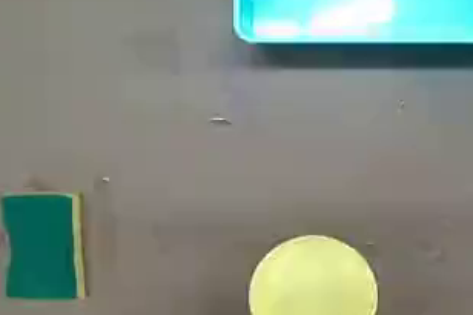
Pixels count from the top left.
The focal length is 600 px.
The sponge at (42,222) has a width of 0.073 meters.
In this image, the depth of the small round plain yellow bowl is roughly 0.549 meters.
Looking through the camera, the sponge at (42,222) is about 0.580 meters away.
